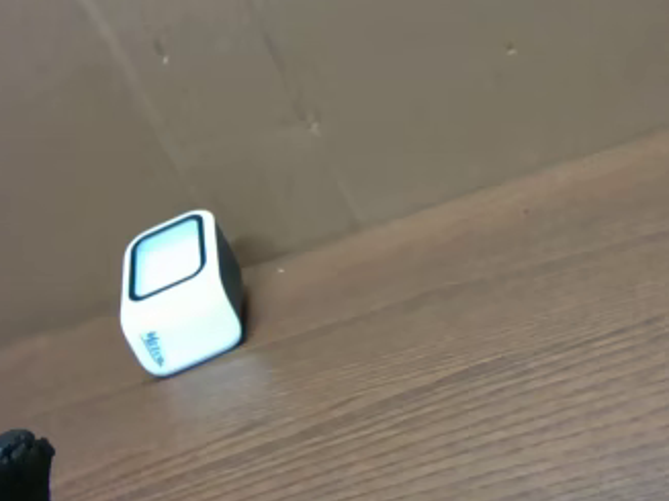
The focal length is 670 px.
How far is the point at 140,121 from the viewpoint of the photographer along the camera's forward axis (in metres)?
0.653

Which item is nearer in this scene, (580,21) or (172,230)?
(580,21)

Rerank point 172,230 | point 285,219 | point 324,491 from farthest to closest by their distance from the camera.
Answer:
point 285,219 → point 172,230 → point 324,491

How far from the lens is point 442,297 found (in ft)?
1.605

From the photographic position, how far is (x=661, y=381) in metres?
0.327

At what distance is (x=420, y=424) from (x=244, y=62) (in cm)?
37.1

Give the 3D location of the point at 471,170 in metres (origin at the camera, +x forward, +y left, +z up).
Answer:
(0.615, -0.130, 0.075)

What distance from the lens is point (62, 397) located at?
62.4 centimetres

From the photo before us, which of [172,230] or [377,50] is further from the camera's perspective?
[172,230]

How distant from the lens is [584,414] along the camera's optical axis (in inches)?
13.12

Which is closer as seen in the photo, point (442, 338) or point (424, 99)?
point (442, 338)

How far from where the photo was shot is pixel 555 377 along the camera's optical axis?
36.5 centimetres

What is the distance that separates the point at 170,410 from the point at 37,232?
1.084 feet

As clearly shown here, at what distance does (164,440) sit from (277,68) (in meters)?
0.326

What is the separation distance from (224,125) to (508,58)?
271 millimetres

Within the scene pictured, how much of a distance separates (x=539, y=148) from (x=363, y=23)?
0.636 ft

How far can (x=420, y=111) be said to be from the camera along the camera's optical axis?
0.595 metres

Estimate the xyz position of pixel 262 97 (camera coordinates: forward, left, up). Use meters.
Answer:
(0.616, 0.064, 0.142)

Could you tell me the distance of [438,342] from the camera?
44.3 centimetres

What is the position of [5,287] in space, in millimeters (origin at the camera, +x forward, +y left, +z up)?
(798, 374, -41)

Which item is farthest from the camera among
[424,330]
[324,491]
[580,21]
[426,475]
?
[580,21]

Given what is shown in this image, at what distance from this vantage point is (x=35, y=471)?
9.7 centimetres

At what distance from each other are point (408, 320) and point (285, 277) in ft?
0.622
